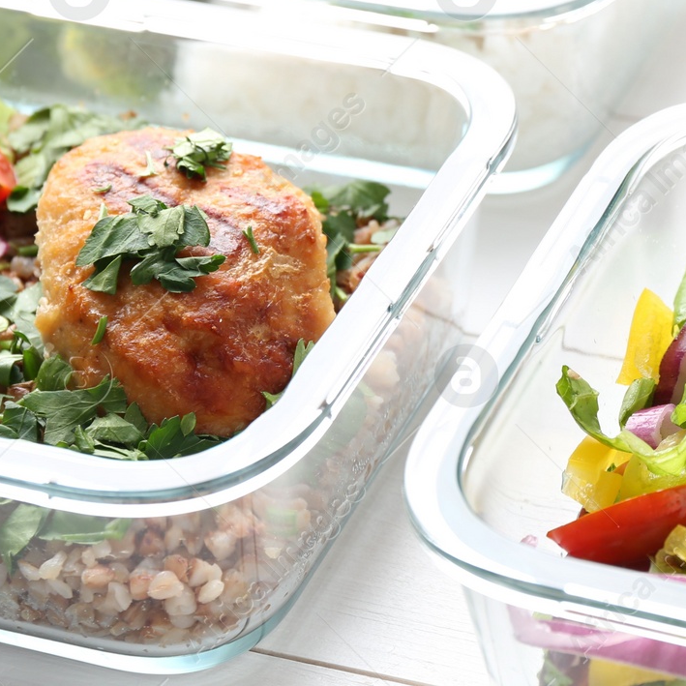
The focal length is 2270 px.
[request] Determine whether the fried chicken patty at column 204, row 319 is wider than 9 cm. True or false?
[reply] False.
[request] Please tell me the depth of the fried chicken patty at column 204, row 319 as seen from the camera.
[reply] Around 47.1 cm.
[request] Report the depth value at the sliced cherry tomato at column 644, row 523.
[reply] Maybe 43.2 cm.
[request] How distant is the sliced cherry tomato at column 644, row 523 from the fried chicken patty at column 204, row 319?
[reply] 10.6 cm
